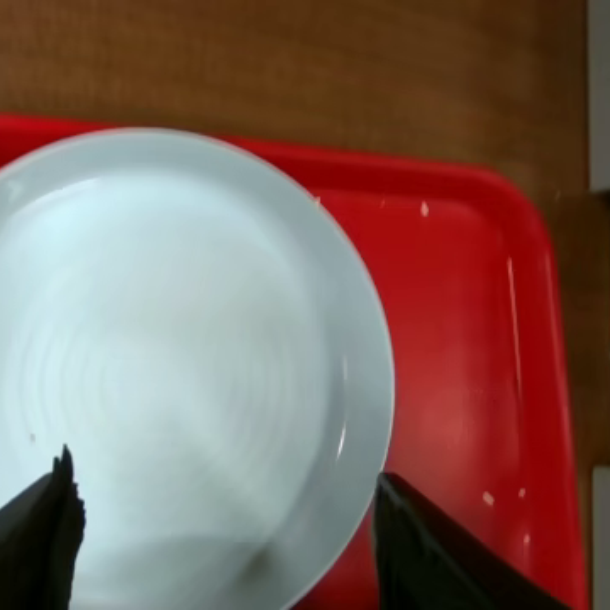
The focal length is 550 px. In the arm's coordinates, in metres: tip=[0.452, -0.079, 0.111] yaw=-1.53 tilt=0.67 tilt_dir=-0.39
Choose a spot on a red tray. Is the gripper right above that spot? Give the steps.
Red tray: pixel (441, 226)
Going straight down, the gripper lands at: (121, 439)
Offset right in the picture ≈ 0.152 m
Offset up in the picture ≈ 0.100 m
Picture right, in the arm's axes = (cos(yaw), sin(yaw)) = (cos(-1.53), sin(-1.53)) = (0.041, -0.999)
Picture up, in the arm's axes = (-sin(yaw), cos(yaw)) = (0.999, 0.041)
Move = offset right · picture right + offset up · picture up = 0.152 · (0.041, -0.999) + 0.100 · (0.999, 0.041) = (0.106, -0.148) m
Goal = tip + move = (0.452, -0.079) + (0.106, -0.148) = (0.558, -0.227) m
Distance to move = √(0.106² + (-0.148)²) = 0.182 m
Lined up (within 0.02 m)? 0.182 ≥ 0.02, so no
